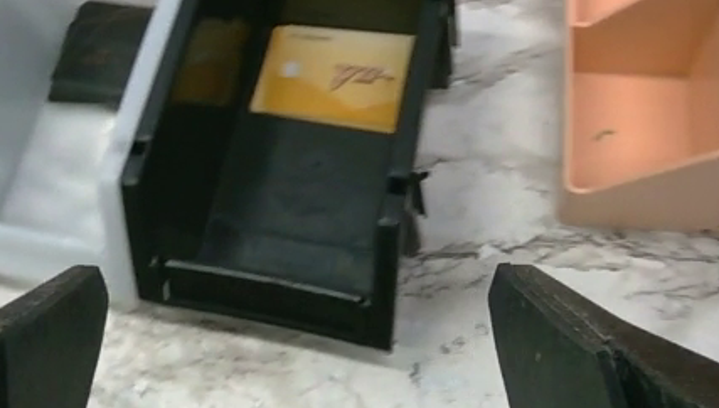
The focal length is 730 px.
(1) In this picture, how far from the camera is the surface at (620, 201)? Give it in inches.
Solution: 12.4in.
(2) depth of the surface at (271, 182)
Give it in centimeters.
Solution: 37.2cm.
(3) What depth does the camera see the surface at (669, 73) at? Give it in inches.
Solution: 14.1in.
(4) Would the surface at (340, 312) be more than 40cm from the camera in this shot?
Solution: No.
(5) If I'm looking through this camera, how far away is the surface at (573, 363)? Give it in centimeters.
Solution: 10.5cm.
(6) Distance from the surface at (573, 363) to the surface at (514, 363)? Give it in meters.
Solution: 0.033m.
